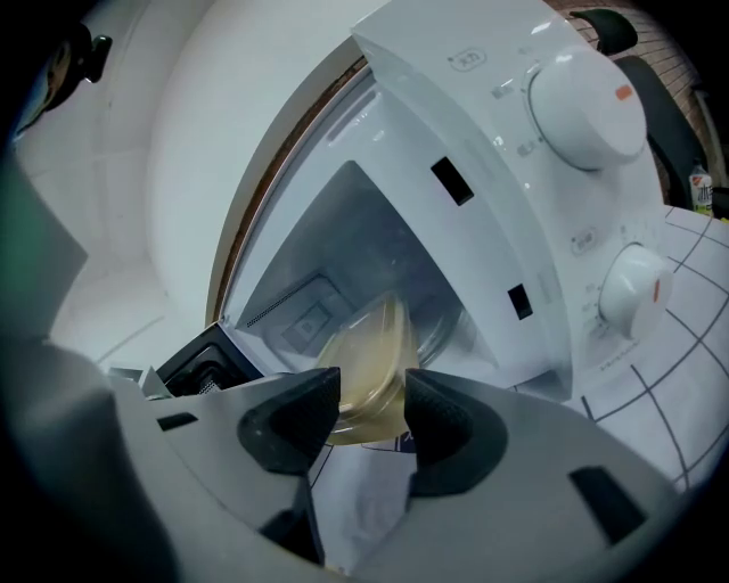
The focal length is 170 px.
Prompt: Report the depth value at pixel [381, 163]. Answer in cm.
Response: The camera is 7.7cm from pixel [381, 163].

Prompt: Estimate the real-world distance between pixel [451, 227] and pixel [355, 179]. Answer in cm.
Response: It comes to 6.6cm.

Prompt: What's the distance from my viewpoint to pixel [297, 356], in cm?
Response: Maybe 30.5cm.

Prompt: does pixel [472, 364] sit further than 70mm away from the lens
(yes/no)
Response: yes

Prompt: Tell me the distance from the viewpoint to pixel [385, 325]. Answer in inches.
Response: Approximately 6.3in.

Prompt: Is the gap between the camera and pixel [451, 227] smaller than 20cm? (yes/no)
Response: yes

